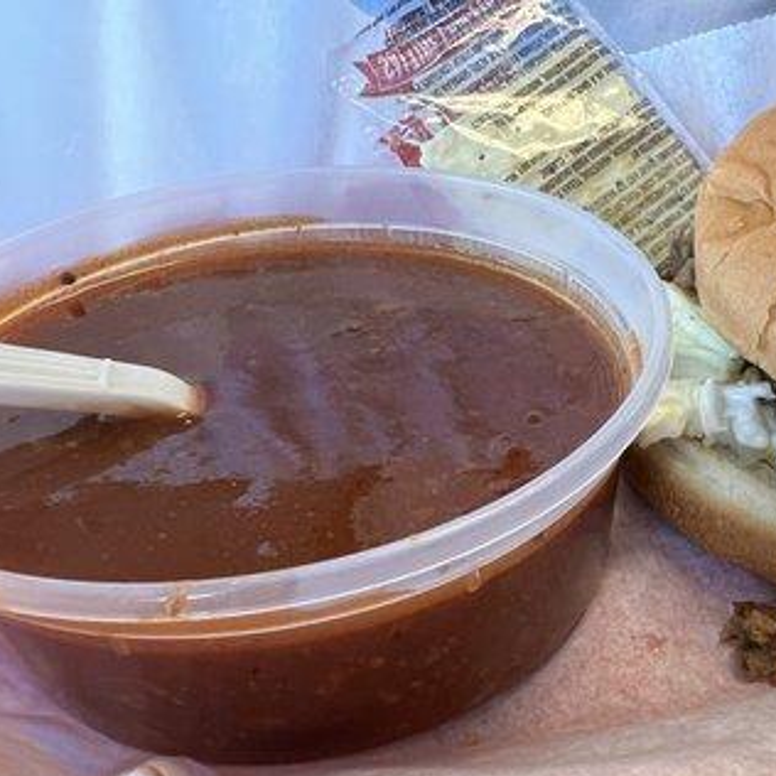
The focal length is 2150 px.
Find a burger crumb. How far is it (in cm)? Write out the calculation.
Position in the image: (764, 639)
Edges: (760, 681), (769, 605)
Size in the image = √((769 - 760)² + (681 - 605)²) = 77 px
Physical size ≈ 1.4 cm
Distance from the camera = focal length × physical size / size in the image = 2150 × 1.4 / 77 = 39.1 cm
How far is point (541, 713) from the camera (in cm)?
39.1
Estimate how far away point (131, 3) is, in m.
0.460
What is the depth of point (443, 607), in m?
0.356
